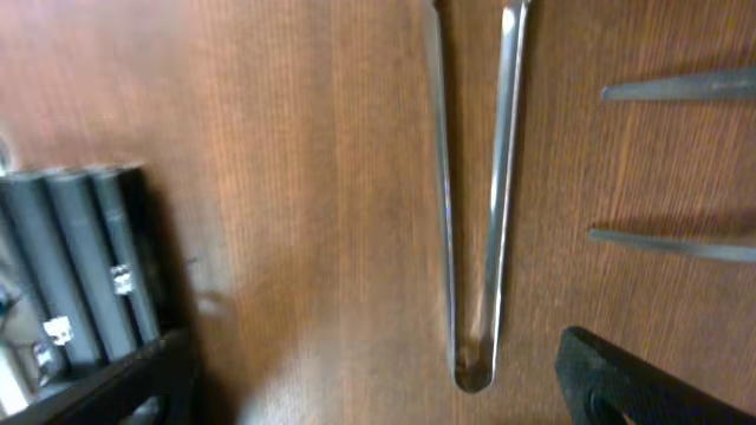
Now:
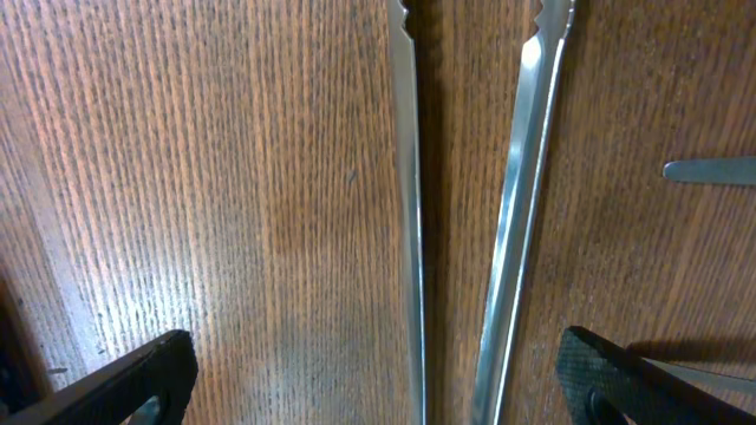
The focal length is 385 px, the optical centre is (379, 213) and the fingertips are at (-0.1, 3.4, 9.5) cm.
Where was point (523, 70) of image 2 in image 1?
[502, 34]
